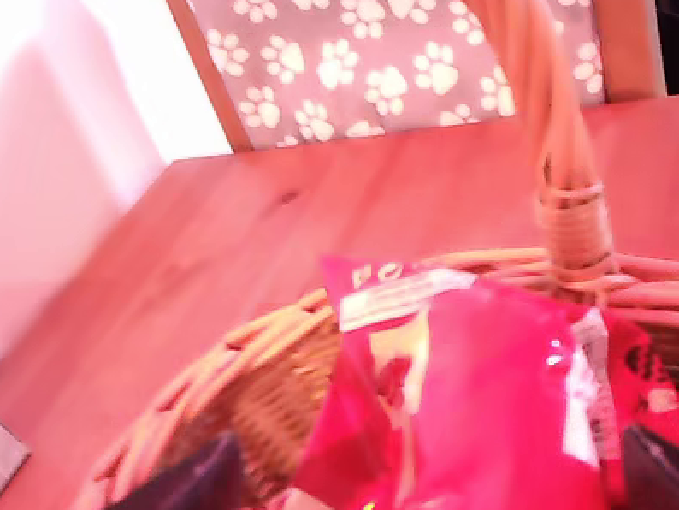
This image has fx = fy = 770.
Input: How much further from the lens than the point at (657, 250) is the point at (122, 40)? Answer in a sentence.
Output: The offset in depth of the point at (122, 40) relative to the point at (657, 250) is 267 millimetres.
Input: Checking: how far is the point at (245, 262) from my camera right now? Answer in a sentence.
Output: The depth of the point at (245, 262) is 488 millimetres.
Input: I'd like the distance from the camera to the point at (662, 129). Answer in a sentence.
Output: The distance from the camera to the point at (662, 129) is 410 millimetres.
